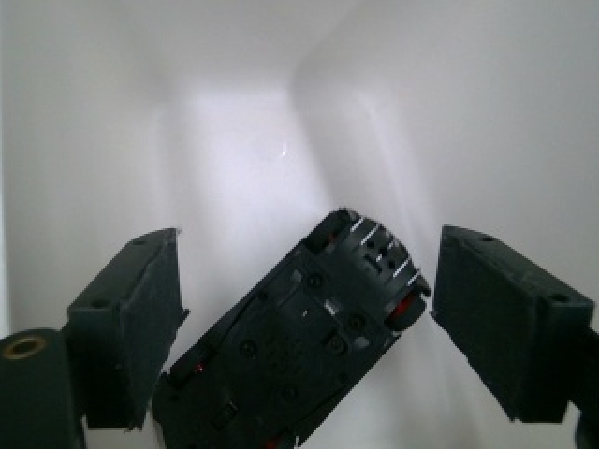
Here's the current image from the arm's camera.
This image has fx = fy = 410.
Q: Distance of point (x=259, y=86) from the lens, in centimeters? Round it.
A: Estimated at 26cm.
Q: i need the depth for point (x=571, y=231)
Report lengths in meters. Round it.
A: The camera is 0.18m from point (x=571, y=231).
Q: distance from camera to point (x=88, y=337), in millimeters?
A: About 66mm.
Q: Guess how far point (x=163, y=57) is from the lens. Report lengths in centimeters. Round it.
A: The camera is 22cm from point (x=163, y=57).
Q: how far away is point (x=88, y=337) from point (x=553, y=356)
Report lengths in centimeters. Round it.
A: Best guess: 8cm.
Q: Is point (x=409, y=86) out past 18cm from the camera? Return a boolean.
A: True
